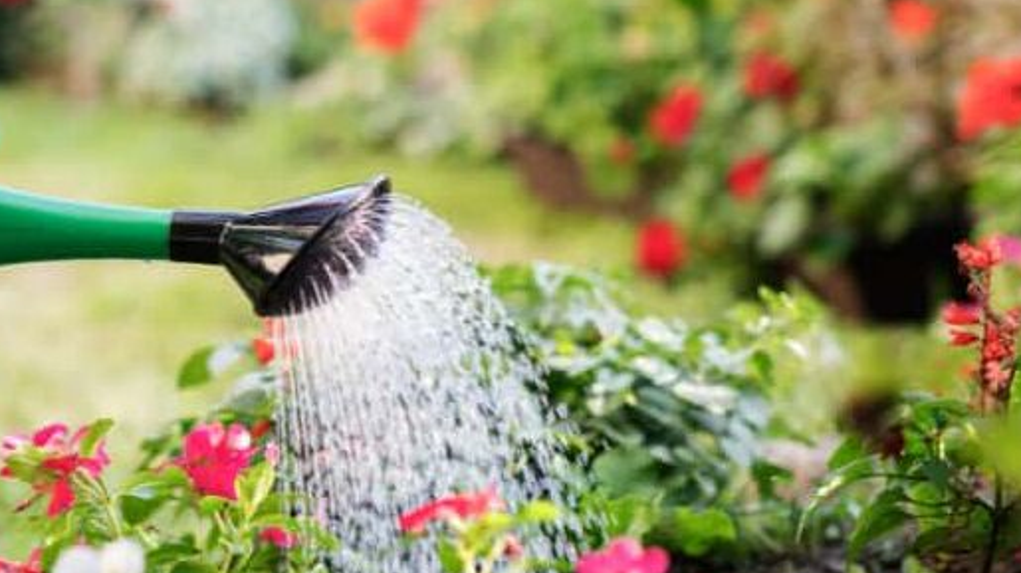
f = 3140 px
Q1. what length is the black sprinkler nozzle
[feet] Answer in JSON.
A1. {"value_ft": 0.4}

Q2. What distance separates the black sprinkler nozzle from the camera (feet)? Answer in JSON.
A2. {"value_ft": 6.1}

